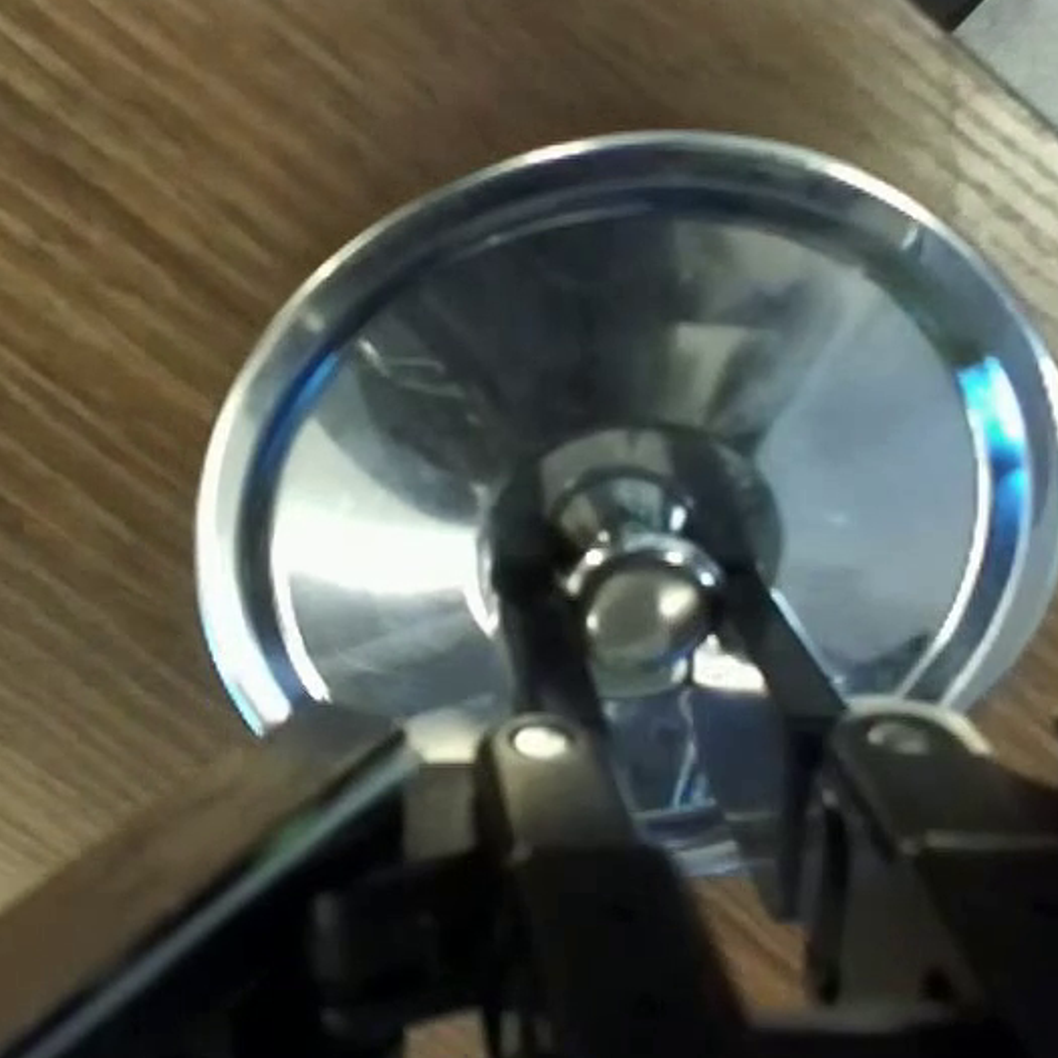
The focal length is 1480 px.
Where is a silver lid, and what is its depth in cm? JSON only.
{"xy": [657, 293], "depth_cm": 16.0}
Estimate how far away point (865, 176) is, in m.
0.156
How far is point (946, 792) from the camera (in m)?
0.119
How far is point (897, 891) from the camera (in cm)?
10.5
